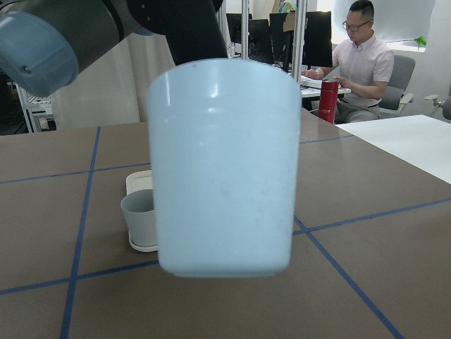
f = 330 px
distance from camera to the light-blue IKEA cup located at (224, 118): 13.4 centimetres
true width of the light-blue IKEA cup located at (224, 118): 6.7 centimetres
